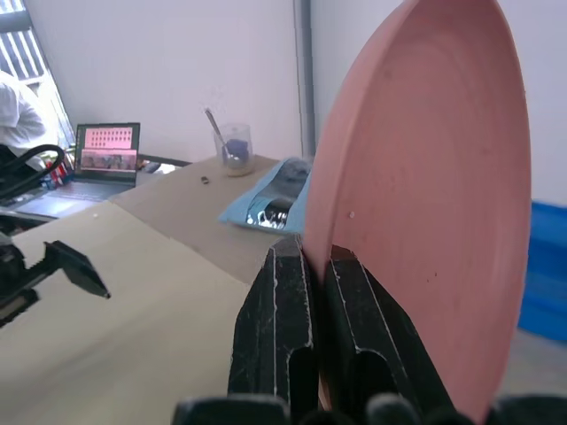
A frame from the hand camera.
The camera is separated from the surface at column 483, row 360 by 18.0 cm.
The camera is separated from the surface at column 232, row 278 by 48.8 cm.
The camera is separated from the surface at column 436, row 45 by 13.1 cm.
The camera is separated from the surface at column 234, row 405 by 4.7 cm.
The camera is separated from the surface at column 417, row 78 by 13.1 cm.
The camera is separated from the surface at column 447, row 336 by 16.6 cm.
